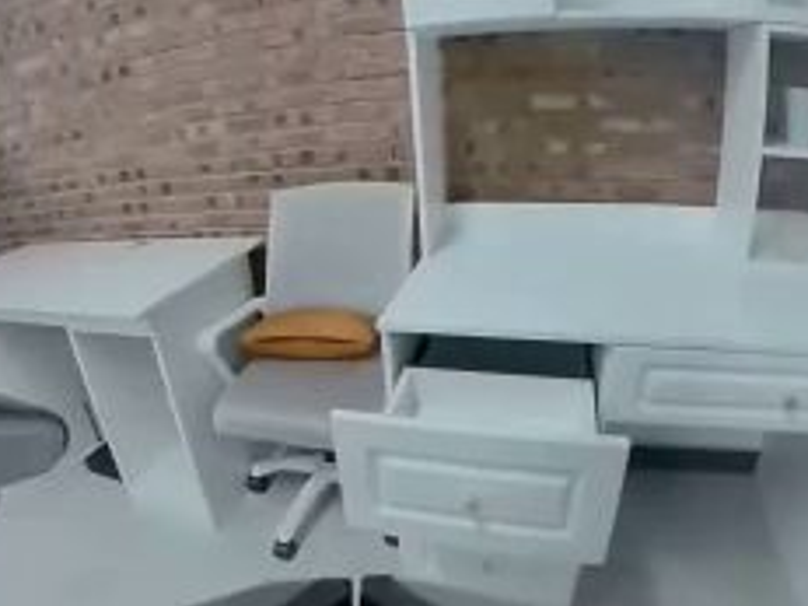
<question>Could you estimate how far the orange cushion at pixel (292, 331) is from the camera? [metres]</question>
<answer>1.416 m</answer>
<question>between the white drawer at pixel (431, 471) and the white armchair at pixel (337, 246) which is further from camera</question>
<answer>the white armchair</answer>
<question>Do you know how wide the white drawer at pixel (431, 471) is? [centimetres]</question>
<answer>37.0 cm</answer>
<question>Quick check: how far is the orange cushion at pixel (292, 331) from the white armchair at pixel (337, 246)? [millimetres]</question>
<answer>273 mm</answer>
